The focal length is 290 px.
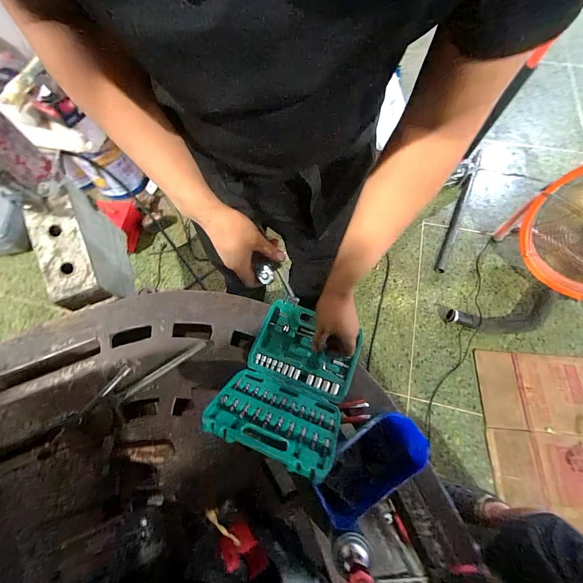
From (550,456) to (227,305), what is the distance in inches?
49.89

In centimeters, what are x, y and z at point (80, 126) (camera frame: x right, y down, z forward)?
(-91.0, -71.3, 122.9)

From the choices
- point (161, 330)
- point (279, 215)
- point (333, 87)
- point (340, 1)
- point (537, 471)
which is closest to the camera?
point (340, 1)

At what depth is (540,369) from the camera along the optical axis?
3.677 ft

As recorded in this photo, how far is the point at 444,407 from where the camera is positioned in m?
1.09

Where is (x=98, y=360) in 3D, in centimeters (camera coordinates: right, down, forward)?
(-48.8, 17.6, 72.3)

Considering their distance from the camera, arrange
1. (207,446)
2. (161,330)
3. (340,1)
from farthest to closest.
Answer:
(161,330)
(207,446)
(340,1)

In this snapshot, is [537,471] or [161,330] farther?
[537,471]

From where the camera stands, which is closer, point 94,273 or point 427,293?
point 94,273

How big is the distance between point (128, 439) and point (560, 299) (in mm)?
1626

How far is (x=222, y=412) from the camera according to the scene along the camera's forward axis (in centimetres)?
54.6

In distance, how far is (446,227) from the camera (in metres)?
1.42

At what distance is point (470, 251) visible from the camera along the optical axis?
134.8cm

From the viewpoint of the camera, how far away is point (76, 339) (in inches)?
29.49

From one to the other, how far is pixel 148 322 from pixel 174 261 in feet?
2.29

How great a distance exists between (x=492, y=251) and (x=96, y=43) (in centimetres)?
152.5

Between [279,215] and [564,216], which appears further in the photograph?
[564,216]

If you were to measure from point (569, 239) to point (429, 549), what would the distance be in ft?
4.31

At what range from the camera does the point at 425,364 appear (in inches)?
45.95

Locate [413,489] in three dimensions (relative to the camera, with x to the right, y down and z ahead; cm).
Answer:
(25.5, 41.4, 59.5)

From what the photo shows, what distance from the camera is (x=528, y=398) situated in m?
1.09

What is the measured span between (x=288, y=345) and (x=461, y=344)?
0.86m

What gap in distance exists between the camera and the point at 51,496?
0.55 meters
